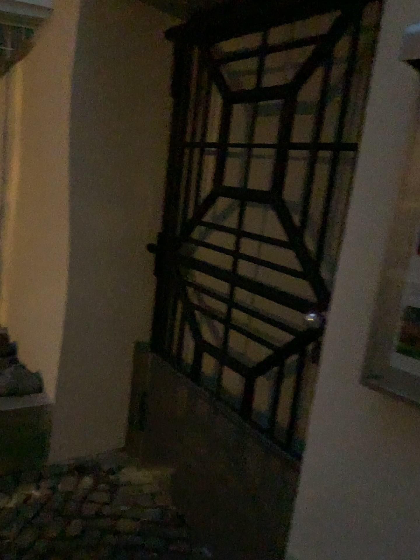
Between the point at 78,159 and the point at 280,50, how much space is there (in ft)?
3.06

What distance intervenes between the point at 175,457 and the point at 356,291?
1.51 m

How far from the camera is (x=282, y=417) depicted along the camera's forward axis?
1714mm

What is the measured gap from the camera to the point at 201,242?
1943mm

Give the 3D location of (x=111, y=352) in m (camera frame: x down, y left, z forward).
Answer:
(0.38, 0.47, 2.23)

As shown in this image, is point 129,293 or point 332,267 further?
point 129,293

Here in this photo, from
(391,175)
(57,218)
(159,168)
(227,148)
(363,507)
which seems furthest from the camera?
(57,218)

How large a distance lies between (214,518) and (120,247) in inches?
47.4

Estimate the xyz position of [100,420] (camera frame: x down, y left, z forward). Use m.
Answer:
(0.72, 0.53, 2.28)

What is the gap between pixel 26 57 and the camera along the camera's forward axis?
3.20 metres

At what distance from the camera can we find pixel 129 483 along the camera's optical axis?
6.83 feet

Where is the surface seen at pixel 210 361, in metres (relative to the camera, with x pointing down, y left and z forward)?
(0.39, 0.00, 2.06)

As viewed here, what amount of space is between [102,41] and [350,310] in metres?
1.60

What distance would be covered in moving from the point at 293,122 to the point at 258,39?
1.37 feet

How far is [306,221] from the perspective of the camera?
1.51 m

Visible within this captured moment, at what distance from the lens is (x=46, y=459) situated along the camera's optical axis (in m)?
2.17

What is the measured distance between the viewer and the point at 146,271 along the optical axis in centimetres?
222

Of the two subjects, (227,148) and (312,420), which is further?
(227,148)

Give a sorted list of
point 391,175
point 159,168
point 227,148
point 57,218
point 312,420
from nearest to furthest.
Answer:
point 391,175 < point 312,420 < point 227,148 < point 159,168 < point 57,218

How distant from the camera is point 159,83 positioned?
6.73ft

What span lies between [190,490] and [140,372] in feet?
1.95

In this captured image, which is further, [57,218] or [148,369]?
[57,218]

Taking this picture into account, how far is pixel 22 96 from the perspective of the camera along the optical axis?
321 centimetres
